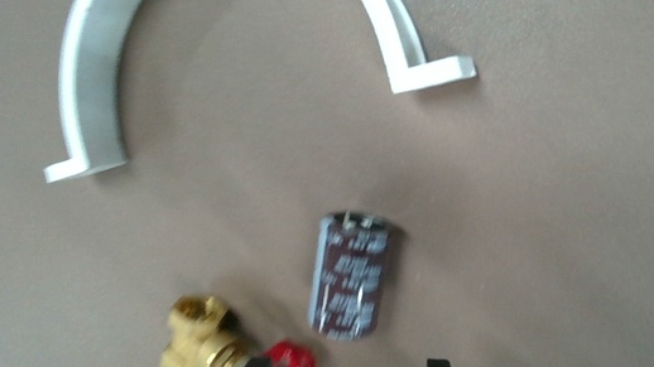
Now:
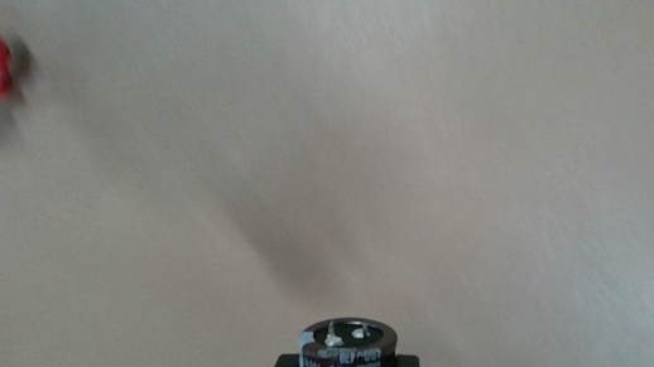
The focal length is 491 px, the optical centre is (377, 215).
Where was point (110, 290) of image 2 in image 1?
out of view
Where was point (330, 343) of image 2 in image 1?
moved
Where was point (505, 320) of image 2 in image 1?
out of view
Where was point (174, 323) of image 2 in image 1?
out of view
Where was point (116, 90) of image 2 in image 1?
out of view
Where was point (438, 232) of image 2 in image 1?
out of view
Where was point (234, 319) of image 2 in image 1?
out of view
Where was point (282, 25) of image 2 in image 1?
[601, 319]
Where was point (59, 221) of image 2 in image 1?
out of view
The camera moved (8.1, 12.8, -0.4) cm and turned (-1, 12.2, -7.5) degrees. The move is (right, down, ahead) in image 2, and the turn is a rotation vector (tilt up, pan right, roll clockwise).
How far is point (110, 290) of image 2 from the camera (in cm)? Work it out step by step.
Match in image 1: out of view, so can't triangulate
Depth by eye: about 24.7 cm
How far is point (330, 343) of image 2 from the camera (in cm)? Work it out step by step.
Match in image 1: it moved, so can't triangulate
Depth by eye: about 14.6 cm
